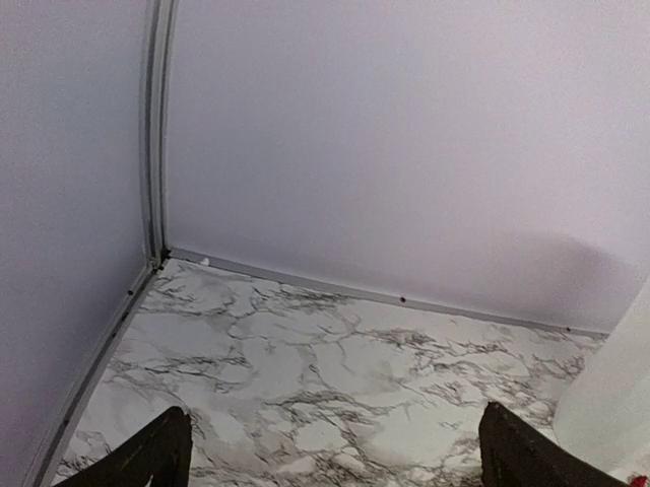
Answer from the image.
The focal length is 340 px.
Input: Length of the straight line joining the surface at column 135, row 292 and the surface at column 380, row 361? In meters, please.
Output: The estimated distance from the surface at column 380, row 361 to the surface at column 135, row 292 is 0.389 metres.
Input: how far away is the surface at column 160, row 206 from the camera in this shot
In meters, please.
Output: The surface at column 160, row 206 has a depth from the camera of 0.500 metres.
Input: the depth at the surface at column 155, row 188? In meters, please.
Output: Judging by eye, the surface at column 155, row 188 is 0.473 metres from the camera.
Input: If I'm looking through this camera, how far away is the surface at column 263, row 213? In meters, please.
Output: The camera is separated from the surface at column 263, row 213 by 0.509 metres.
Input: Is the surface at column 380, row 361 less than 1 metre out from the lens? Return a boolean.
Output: True
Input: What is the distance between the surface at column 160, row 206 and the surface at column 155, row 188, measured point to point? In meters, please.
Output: The real-world distance between the surface at column 160, row 206 and the surface at column 155, row 188 is approximately 0.037 metres.
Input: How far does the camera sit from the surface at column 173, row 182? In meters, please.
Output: The estimated depth of the surface at column 173, row 182 from the camera is 0.484 metres.
